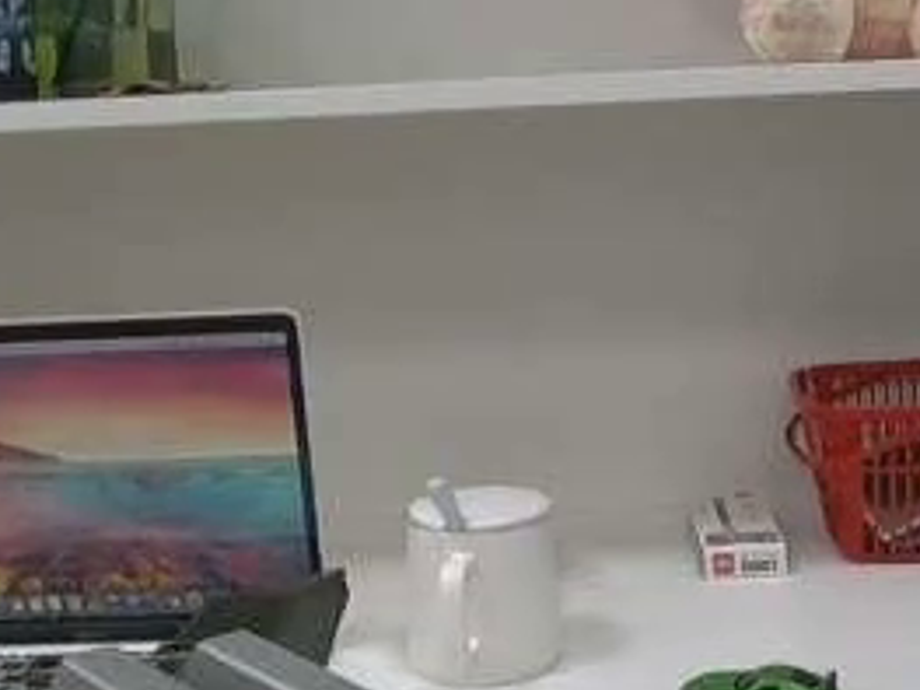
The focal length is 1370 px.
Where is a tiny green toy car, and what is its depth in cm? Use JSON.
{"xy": [799, 684], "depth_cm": 71.7}
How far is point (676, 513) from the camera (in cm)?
110.4
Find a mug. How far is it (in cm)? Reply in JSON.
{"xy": [487, 579], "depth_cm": 76.8}
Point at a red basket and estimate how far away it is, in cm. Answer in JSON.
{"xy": [890, 432], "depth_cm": 92.8}
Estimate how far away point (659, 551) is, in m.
1.01
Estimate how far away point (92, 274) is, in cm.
112.8
